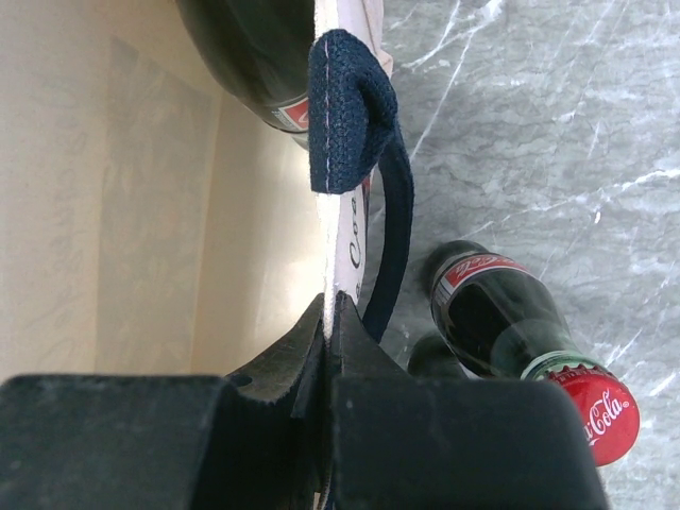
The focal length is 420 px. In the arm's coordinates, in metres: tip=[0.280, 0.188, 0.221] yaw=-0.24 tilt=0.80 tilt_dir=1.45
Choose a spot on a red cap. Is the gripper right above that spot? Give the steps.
Red cap: pixel (606, 403)
Where the gripper would land: (376, 252)
Gap right in the image ≈ 0.078 m
Gap up in the image ≈ -0.018 m
Image right, in the arm's axes = (cos(yaw), sin(yaw)) = (cos(-0.24), sin(-0.24)) = (0.971, -0.238)
Image up, in the arm's axes = (-sin(yaw), cos(yaw)) = (0.238, 0.971)
Move = gap right × image right + gap up × image up = 0.078 × (0.971, -0.238) + (-0.018) × (0.238, 0.971) = (0.071, -0.036) m
Goal = tip + move = (0.280, 0.188) + (0.071, -0.036) = (0.351, 0.152) m
Length of the move = √(0.071² + (-0.036)²) = 0.080 m
Lined up (within 0.02 m)? 0.080 ≥ 0.02, so no
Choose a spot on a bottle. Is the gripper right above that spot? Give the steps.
Bottle: pixel (496, 316)
Where the gripper would land: (376, 252)
Gap right in the image ≈ 0.063 m
Gap up in the image ≈ -0.010 m
Image right, in the arm's axes = (cos(yaw), sin(yaw)) = (cos(-0.24), sin(-0.24)) = (0.971, -0.238)
Image up, in the arm's axes = (-sin(yaw), cos(yaw)) = (0.238, 0.971)
Move = gap right × image right + gap up × image up = 0.063 × (0.971, -0.238) + (-0.010) × (0.238, 0.971) = (0.059, -0.025) m
Goal = tip + move = (0.280, 0.188) + (0.059, -0.025) = (0.339, 0.163) m
Length of the move = √(0.059² + (-0.025)²) = 0.064 m
Lined up (within 0.02 m)? 0.064 ≥ 0.02, so no
